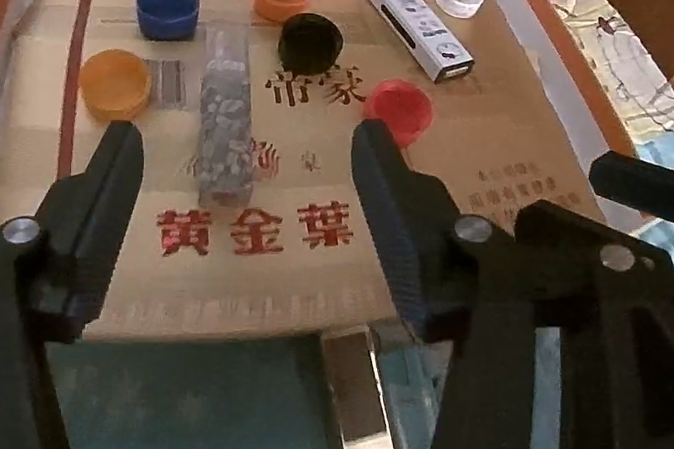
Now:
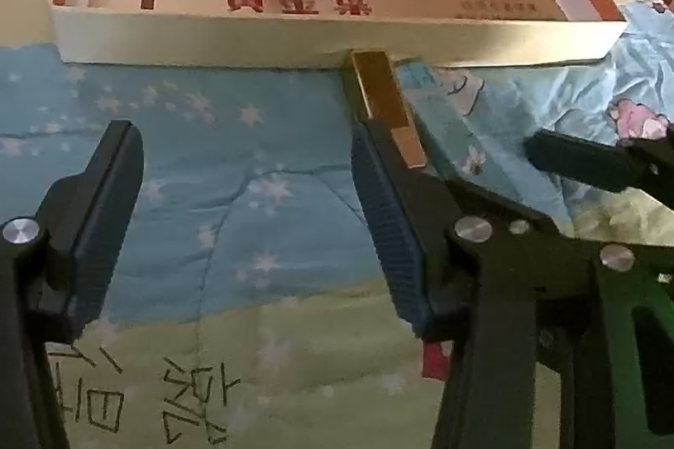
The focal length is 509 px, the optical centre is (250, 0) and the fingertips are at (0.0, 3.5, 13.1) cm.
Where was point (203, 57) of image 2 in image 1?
[131, 329]
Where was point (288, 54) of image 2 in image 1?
[239, 325]
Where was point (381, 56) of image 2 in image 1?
[361, 339]
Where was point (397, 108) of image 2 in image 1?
[374, 412]
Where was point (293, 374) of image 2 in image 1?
out of view
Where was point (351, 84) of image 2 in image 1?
[321, 371]
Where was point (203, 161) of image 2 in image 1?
out of view
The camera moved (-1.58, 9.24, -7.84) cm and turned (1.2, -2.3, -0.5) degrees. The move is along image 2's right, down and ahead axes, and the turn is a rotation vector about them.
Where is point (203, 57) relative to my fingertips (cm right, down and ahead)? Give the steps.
In image 1: (131, 329)
Lens distortion: too large to triangulate
Depth ≈ 21.4 cm
Right of the camera = (x − centre x) × depth ÷ focal length = (203 − 250) × 21.4 ÷ 509 = -2.0 cm
Down from the camera = (y − centre y) × depth ÷ focal length = (57 − 0) × 21.4 ÷ 509 = 2.4 cm
Offset = (right, down, depth) − fingertips = (-2.0, 2.4, 21.4) − (0.0, 3.5, 13.1) = (-2.0, -1.1, 8.3) cm
Would the fingertips close on that exact spot? no
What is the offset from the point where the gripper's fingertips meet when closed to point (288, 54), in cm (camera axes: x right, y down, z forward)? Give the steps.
In image 1: (239, 325)
Lens distortion: too large to triangulate
Depth ≈ 21.7 cm
Right of the camera = (x − centre x) × depth ÷ focal length = (288 − 250) × 21.7 ÷ 509 = 1.6 cm
Down from the camera = (y − centre y) × depth ÷ focal length = (54 − 0) × 21.7 ÷ 509 = 2.3 cm
Offset = (right, down, depth) − fingertips = (1.6, 2.3, 21.7) − (0.0, 3.5, 13.1) = (1.6, -1.2, 8.6) cm
Would the fingertips close on that exact spot? no
